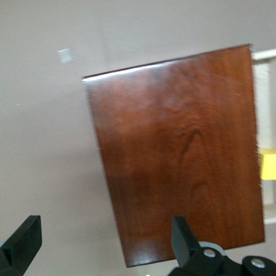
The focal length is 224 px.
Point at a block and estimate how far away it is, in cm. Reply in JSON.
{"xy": [274, 164], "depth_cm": 41.2}
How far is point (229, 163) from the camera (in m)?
0.364
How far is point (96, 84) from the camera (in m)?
0.336
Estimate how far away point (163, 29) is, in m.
0.515
